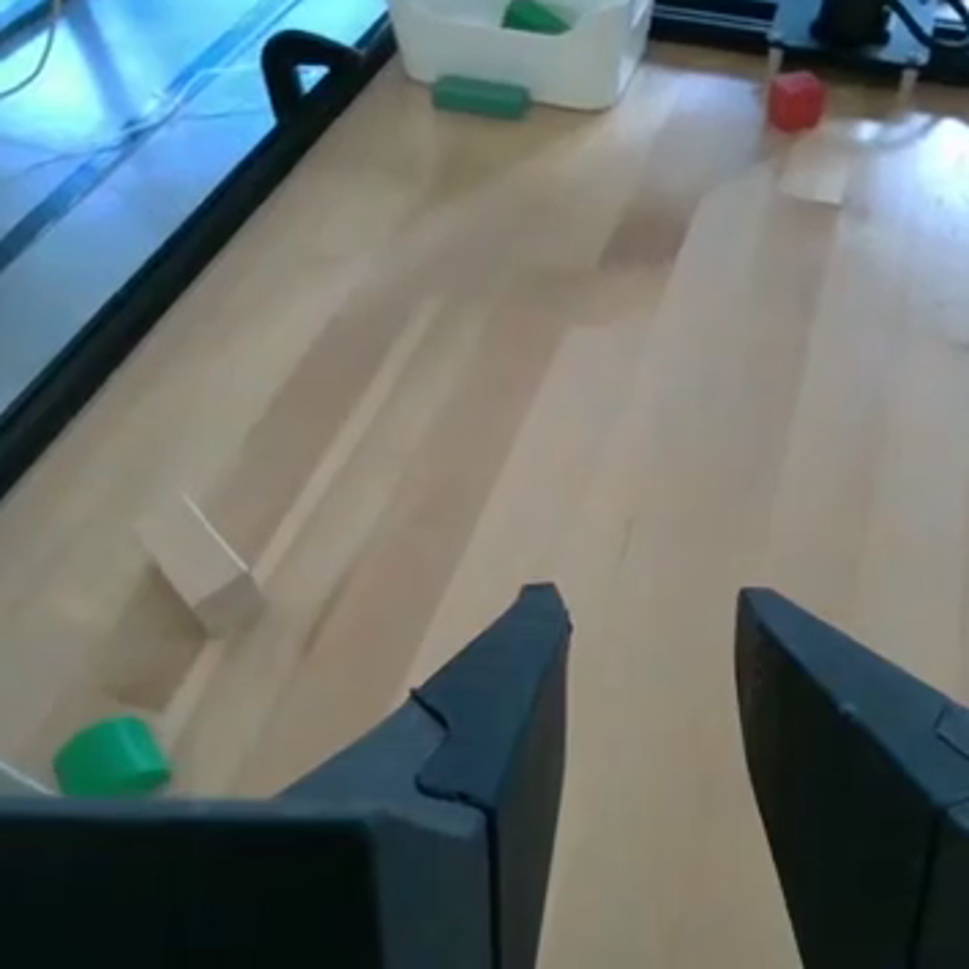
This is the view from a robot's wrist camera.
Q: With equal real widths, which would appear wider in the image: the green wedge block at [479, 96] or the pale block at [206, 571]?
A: the pale block
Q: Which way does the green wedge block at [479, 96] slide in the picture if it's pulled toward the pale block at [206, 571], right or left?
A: left
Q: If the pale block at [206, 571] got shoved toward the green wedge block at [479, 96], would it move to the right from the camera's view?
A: yes
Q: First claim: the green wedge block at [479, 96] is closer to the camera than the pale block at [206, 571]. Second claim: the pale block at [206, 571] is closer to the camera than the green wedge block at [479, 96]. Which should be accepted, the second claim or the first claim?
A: the second claim
